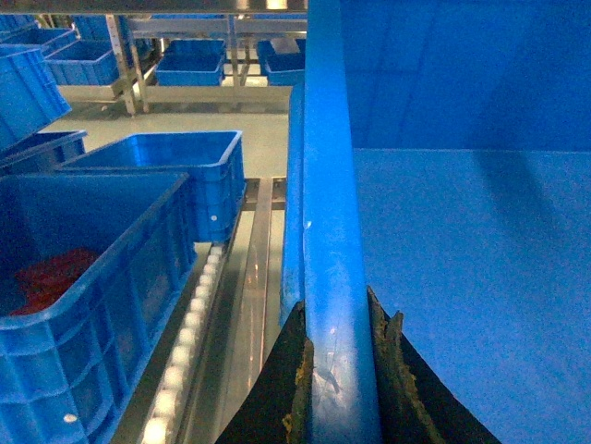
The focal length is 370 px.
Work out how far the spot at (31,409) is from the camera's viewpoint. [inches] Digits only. 11.8
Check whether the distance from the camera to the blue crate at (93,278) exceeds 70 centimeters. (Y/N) N
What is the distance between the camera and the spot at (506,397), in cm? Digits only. 21.8
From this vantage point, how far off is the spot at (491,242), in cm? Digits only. 28.3
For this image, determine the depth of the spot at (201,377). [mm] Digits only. 483
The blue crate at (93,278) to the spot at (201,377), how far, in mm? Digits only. 224
